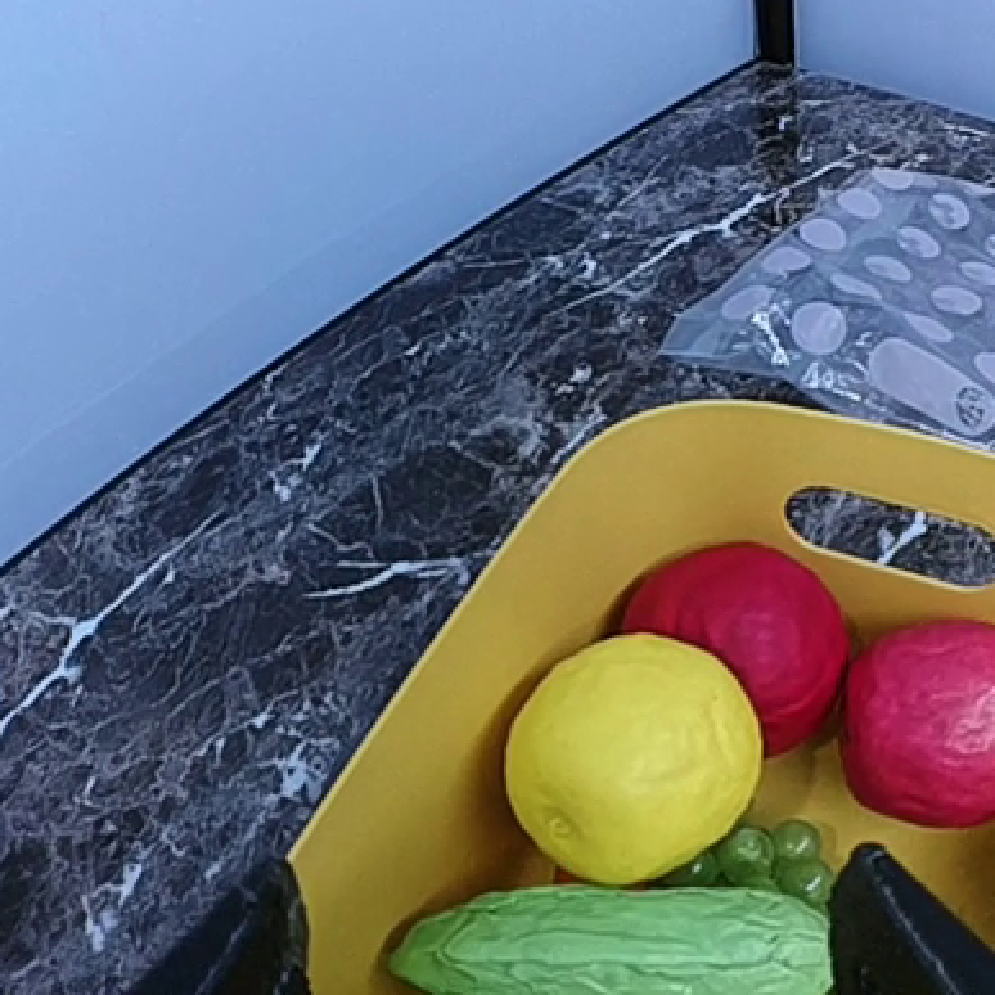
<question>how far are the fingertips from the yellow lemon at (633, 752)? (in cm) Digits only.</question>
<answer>14.1</answer>
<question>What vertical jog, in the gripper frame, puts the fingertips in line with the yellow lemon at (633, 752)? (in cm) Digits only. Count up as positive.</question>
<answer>-8.5</answer>
